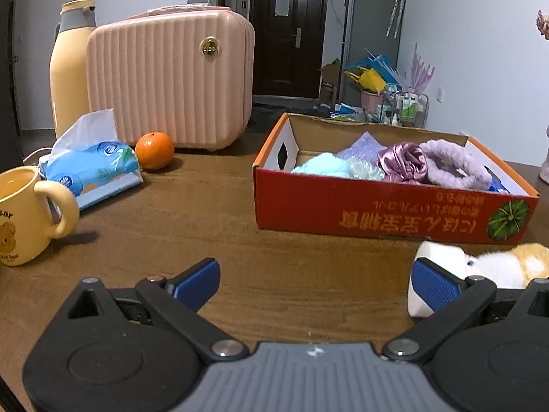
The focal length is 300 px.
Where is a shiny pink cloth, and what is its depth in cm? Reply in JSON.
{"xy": [403, 159], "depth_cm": 35.6}
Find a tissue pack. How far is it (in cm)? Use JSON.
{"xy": [89, 167], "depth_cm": 29.7}
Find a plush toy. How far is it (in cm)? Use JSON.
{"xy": [500, 268], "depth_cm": 20.3}
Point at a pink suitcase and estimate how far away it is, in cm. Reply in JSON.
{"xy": [170, 79], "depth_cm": 41.6}
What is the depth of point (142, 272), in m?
0.234
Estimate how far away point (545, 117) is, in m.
0.801
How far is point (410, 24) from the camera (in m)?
2.367
